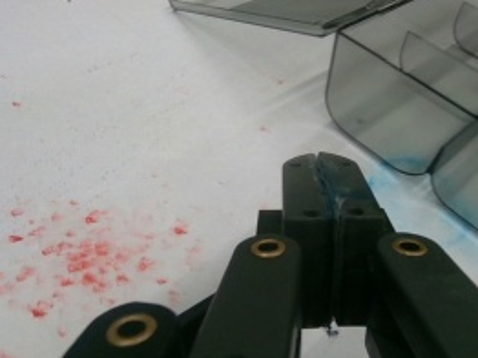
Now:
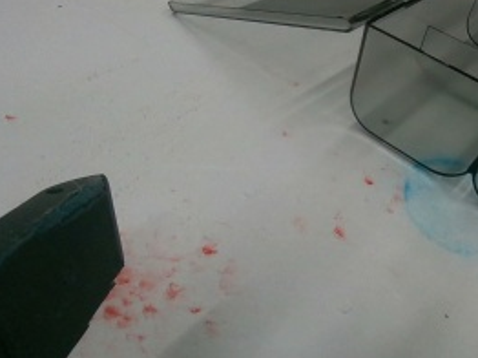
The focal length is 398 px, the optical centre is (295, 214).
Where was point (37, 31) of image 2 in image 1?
[46, 25]
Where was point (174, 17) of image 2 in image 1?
[174, 14]
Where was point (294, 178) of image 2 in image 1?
[266, 170]
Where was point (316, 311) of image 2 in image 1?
hidden
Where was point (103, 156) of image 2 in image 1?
[95, 142]
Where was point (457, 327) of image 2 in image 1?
hidden
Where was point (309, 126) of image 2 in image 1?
[286, 123]
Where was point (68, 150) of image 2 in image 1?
[65, 136]
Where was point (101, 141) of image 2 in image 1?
[94, 129]
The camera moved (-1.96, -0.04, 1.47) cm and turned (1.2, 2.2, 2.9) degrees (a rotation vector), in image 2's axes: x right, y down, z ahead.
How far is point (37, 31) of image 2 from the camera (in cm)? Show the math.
In image 1: (46, 25)
Lens distortion: small
With the camera's turn undone = (46, 25) rotated by (-1.2, -2.2, -2.9) degrees = (17, 44)
Disparity in x = 17 - 37 = -20 px
Pixels from centre = 17 - 295 = -278 px
Depth = (focal length * move right - pixels from centre * move ahead) / disparity = (398 * (-1.96) - (-278) * 1.47) / (-20) = (-780.08 - (-408.66)) / (-20) = -371.42 / (-20) = 18.6 cm
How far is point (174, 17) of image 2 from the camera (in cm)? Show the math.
In image 1: (174, 14)
Lens distortion: small
With the camera's turn undone = (174, 14) rotated by (-1.2, -2.2, -2.9) degrees = (149, 29)
Disparity in x = 149 - 174 = -25 px
Pixels from centre = 149 - 295 = -146 px
Depth = (focal length * move right - pixels from centre * move ahead) / disparity = (398 * (-1.96) - (-146) * 1.47) / (-25) = (-780.08 - (-214.62)) / (-25) = -565.46 / (-25) = 22.6 cm
